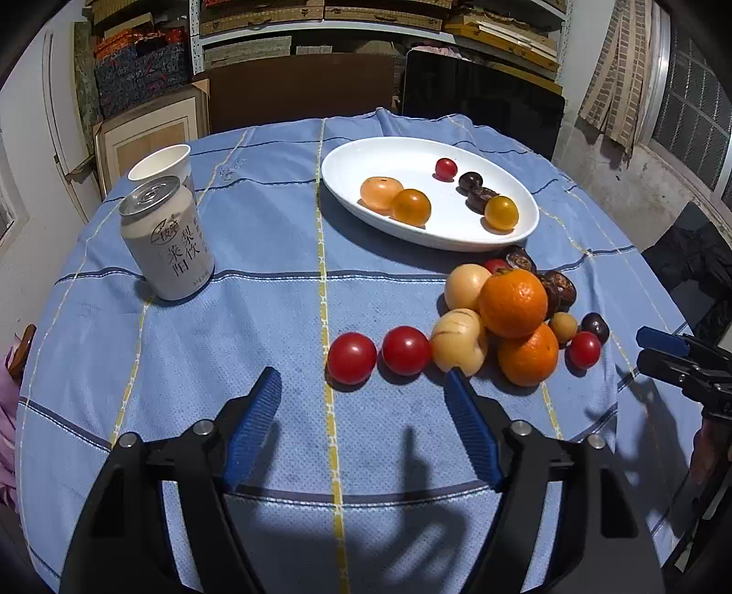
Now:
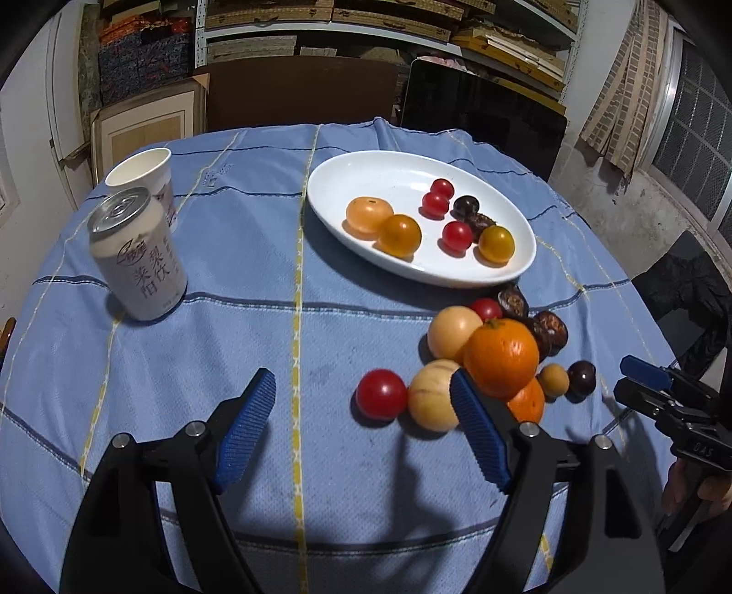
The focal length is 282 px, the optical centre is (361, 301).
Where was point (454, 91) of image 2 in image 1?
[451, 78]
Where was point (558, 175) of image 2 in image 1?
[561, 155]
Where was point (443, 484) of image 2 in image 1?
hidden
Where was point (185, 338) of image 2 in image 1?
[217, 312]
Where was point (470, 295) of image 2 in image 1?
[480, 257]
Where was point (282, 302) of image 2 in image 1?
[307, 273]
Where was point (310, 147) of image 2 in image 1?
[318, 139]
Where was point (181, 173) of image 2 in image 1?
[196, 171]
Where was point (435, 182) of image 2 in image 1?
[439, 161]
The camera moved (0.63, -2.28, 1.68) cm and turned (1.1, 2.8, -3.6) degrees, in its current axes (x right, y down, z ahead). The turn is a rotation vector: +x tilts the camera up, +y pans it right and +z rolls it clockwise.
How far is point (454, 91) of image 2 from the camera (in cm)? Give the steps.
Same point in image 1: (451, 78)
Lens distortion: too large to triangulate
Estimated depth ≈ 93.6 cm
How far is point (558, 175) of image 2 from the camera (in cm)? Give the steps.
Same point in image 1: (561, 155)
Lens distortion: too large to triangulate
Estimated depth ≈ 131.0 cm
